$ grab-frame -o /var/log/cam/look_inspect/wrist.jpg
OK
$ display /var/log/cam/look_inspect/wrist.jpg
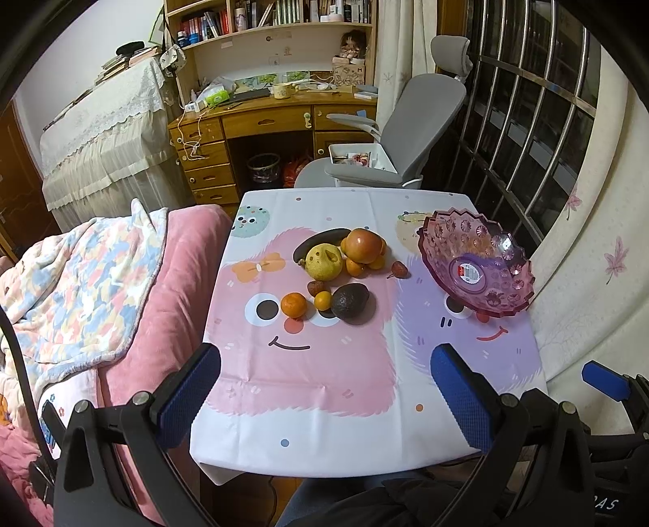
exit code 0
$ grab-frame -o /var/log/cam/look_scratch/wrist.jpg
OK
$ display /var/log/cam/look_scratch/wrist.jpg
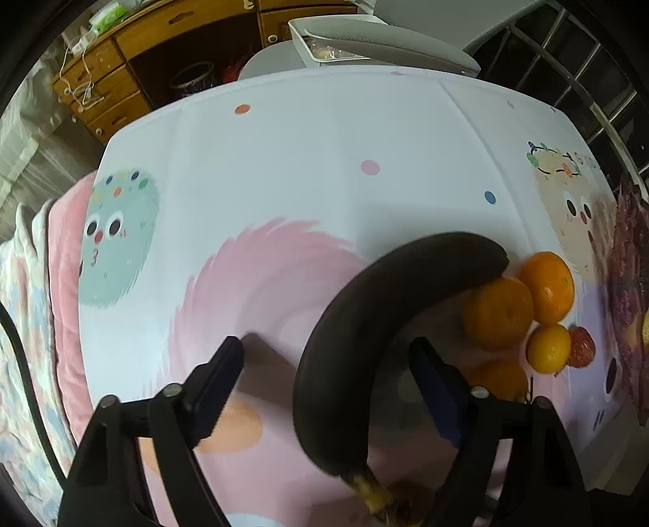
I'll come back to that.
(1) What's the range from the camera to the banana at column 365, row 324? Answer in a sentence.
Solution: Looking through the camera, the banana at column 365, row 324 is about 0.097 meters away.
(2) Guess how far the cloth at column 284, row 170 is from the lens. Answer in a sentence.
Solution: Looking through the camera, the cloth at column 284, row 170 is about 0.144 meters away.
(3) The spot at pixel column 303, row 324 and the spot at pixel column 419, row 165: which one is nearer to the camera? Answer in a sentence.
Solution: For the spot at pixel column 303, row 324 versus the spot at pixel column 419, row 165, closer to the camera is the spot at pixel column 303, row 324.
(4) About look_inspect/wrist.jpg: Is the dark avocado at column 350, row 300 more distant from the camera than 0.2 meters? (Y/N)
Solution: Y
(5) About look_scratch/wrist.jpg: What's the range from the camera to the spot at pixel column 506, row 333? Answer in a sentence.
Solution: The spot at pixel column 506, row 333 appears at a camera distance of 0.093 meters.
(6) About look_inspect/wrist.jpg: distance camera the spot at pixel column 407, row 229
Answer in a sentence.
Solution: The spot at pixel column 407, row 229 lies at roughly 0.560 meters from the camera.
